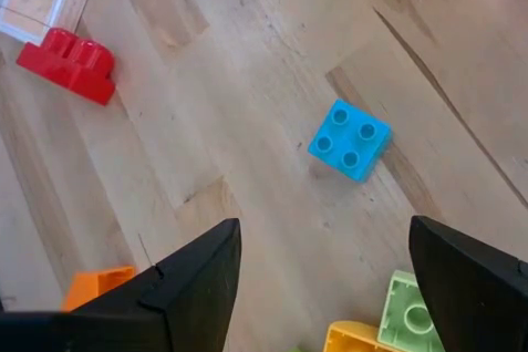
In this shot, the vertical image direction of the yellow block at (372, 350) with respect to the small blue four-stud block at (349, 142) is down.
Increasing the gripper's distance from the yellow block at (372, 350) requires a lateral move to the left.
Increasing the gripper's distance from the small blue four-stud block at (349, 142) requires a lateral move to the left.
